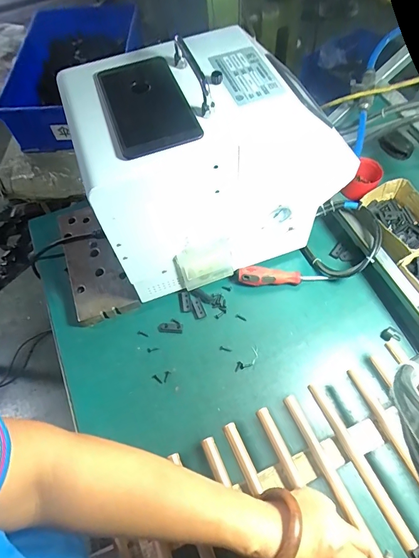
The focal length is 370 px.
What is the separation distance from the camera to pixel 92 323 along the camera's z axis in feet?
2.012

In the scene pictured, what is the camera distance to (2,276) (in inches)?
68.15

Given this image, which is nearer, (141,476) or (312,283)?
(141,476)

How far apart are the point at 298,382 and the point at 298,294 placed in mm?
144

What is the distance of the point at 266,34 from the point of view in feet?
2.639

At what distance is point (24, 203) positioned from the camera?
71.53 inches

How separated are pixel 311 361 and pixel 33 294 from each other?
143.3 cm

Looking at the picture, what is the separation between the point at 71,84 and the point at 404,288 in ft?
1.755

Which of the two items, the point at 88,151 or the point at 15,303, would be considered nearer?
the point at 88,151

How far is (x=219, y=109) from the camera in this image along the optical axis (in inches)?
15.89

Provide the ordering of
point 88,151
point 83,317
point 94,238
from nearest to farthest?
point 88,151
point 83,317
point 94,238

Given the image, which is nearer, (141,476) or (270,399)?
(141,476)

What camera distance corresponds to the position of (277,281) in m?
0.610

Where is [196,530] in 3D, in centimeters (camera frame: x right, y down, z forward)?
(-1.2, 23.2, 33.9)

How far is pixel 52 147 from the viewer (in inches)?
46.13

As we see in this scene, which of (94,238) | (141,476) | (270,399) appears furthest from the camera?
(94,238)

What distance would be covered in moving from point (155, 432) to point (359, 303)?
0.376m

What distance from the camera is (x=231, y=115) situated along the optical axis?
1.315 feet

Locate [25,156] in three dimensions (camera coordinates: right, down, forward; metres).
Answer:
(-0.581, -0.387, 1.159)

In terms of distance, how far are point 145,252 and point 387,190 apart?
1.501ft

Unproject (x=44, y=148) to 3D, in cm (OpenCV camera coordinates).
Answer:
(-53.6, -42.2, 119.2)

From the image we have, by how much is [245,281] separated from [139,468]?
34.3 centimetres

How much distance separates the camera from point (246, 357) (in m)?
0.568
